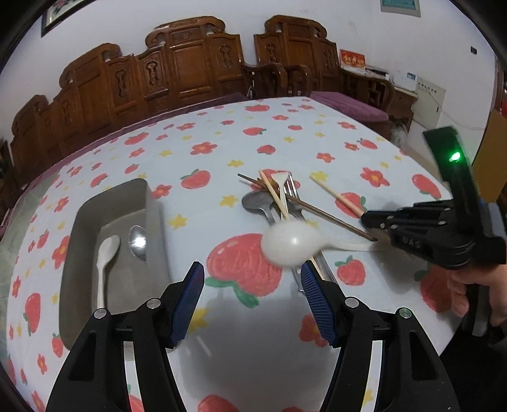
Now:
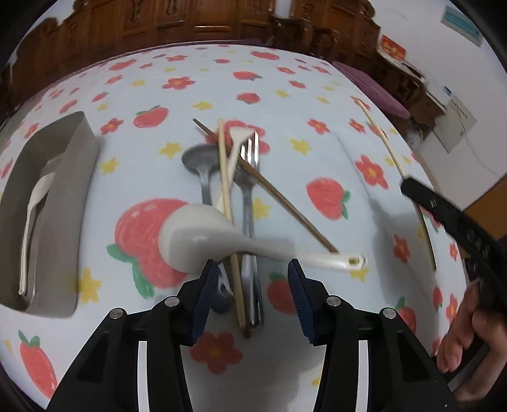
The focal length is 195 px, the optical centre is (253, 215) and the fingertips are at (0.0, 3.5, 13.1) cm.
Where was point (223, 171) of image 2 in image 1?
[280, 205]
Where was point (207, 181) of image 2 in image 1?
[271, 215]
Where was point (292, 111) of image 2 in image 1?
[302, 151]
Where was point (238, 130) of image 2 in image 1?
[276, 175]
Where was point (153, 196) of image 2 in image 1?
[231, 235]
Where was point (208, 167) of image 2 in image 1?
[268, 205]
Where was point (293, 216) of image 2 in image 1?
[335, 223]
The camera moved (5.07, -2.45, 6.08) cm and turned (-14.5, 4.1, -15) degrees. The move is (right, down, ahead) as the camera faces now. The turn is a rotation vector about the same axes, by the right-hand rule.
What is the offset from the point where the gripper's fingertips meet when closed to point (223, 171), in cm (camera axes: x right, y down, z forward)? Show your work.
In image 1: (280, 205)
Lens distortion: small
Without the rotation = (280, 205) rotated by (14.5, -4.1, 15) degrees = (275, 161)
Disparity in x = 275 − 223 = 52 px
Pixels from centre = 275 − 253 = 22 px
Depth = (focal length × move right − pixels from centre × move ahead) / disparity = (195 × 5.07 − 22 × 6.08) / 52 = (988.65 − 133.76) / 52 = 854.89 / 52 = 16.4 cm
Right of the camera = (x − centre x) × depth / focal length = (223 − 253) × 16.4 / 195 = -2.5 cm
Down from the camera = (y − centre y) × depth / focal length = (171 − 215) × 16.4 / 195 = -3.7 cm
From the fingertips = (right, down, depth) − fingertips = (-2.5, -3.7, 16.4) − (0.0, 3.5, 13.1) = (-2.5, -7.2, 3.3) cm
Between the fingers? no
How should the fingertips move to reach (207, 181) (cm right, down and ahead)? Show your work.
In image 1: (271, 215)
Lens distortion: small
Without the rotation = (271, 215) rotated by (14.5, -4.1, 15) degrees = (263, 168)
Disparity in x = 263 − 207 = 56 px
Pixels from centre = 263 − 253 = 10 px
Depth = (focal length × move right − pixels from centre × move ahead) / disparity = (195 × 5.07 − 10 × 6.08) / 56 = (988.65 − 60.8) / 56 = 927.85 / 56 = 16.6 cm
Right of the camera = (x − centre x) × depth / focal length = (207 − 253) × 16.6 / 195 = -3.9 cm
Down from the camera = (y − centre y) × depth / focal length = (181 − 215) × 16.6 / 195 = -2.9 cm
From the fingertips = (right, down, depth) − fingertips = (-3.9, -2.9, 16.6) − (0.0, 3.5, 13.1) = (-3.9, -6.4, 3.5) cm
Between the fingers? no
